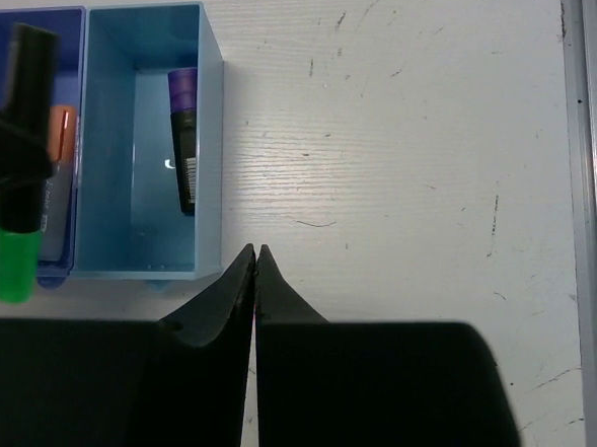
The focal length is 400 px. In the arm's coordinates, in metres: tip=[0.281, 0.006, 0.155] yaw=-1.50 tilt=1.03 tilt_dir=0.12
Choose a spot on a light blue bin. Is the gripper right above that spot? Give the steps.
Light blue bin: pixel (134, 234)
Where the gripper would land: (279, 259)
Offset right in the image: about -0.108 m
Offset up in the image: about 0.017 m
Image right, in the arm's axes = (cos(yaw), sin(yaw)) = (cos(-1.50), sin(-1.50)) = (0.071, -0.997)
Image up, in the arm's axes = (-sin(yaw), cos(yaw)) = (0.997, 0.071)
Move = offset right * image right + offset up * image up = -0.108 * (0.071, -0.997) + 0.017 * (0.997, 0.071) = (0.009, 0.109) m
Target = tip + move = (0.281, 0.006) + (0.009, 0.109) = (0.290, 0.115) m
Distance to move = sqrt(0.009^2 + 0.109^2) = 0.109 m
Lined up (within 0.02 m)? 0.109 >= 0.02, so no
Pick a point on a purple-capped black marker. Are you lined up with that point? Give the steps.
Purple-capped black marker: pixel (181, 79)
Where the gripper would land: (279, 259)
Offset right in the image: about -0.069 m
Offset up in the image: about 0.126 m
Image right, in the arm's axes = (cos(yaw), sin(yaw)) = (cos(-1.50), sin(-1.50)) = (0.071, -0.997)
Image up, in the arm's axes = (-sin(yaw), cos(yaw)) = (0.997, 0.071)
Move = offset right * image right + offset up * image up = -0.069 * (0.071, -0.997) + 0.126 * (0.997, 0.071) = (0.121, 0.078) m
Target = tip + move = (0.281, 0.006) + (0.121, 0.078) = (0.402, 0.084) m
Distance to move = sqrt(0.121^2 + 0.078^2) = 0.144 m
Lined up (within 0.02 m)? 0.144 >= 0.02, so no
